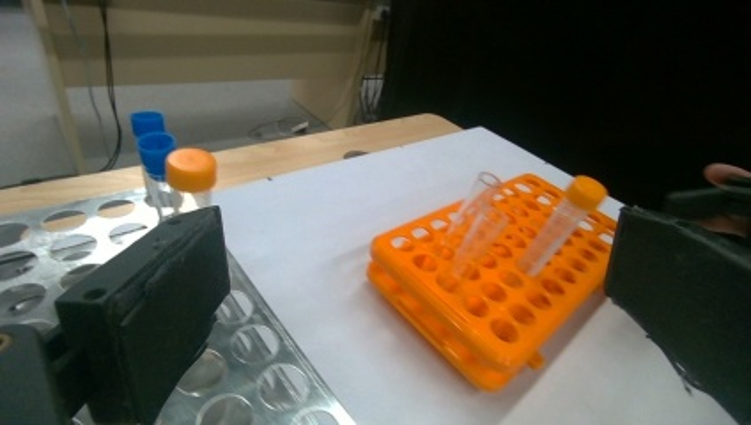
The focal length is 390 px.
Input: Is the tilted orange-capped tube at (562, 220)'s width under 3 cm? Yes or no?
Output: Yes.
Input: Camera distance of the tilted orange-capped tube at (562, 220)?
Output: Approximately 24.3 cm.
